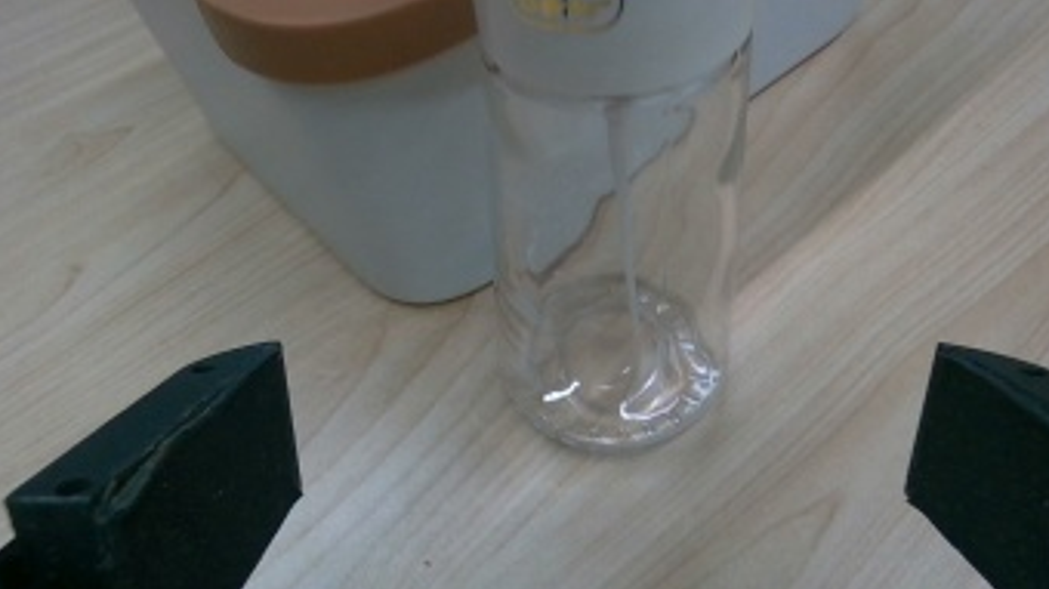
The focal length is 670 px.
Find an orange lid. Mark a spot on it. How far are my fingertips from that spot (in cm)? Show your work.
Where the fingertips would meet: at (606, 379), depth ≈ 11.2 cm
Orange lid: at (303, 38), depth ≈ 12.8 cm
Ahead = object depth - fingertip depth = 12.8 - 11.2 = 1.6 cm
Right of the fingertips ≈ -5.6 cm
Down from the fingertips ≈ -6.5 cm
Straight-line distance = √(ahead² + right² + down²) = √(1.6² + (-5.6)² + (-6.5)²) = 8.7 cm
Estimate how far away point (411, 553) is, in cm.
16.9
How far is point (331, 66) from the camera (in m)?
0.13
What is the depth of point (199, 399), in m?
0.08
